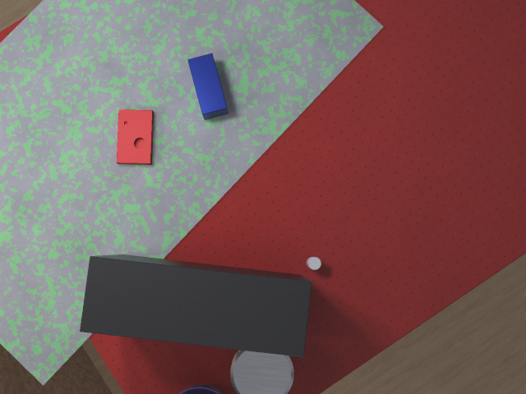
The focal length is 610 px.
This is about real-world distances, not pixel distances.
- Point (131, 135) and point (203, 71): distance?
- 13.7 centimetres
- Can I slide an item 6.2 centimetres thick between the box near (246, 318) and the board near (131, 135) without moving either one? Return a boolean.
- true
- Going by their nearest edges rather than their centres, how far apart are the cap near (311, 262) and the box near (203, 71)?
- 23.5 centimetres
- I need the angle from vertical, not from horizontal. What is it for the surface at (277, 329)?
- 90 deg
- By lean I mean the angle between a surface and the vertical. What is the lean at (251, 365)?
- 90 deg
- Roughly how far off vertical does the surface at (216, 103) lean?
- 90 deg
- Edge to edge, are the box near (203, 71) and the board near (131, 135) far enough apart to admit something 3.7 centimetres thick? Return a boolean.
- true
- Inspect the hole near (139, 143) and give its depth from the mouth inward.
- 0.9 centimetres
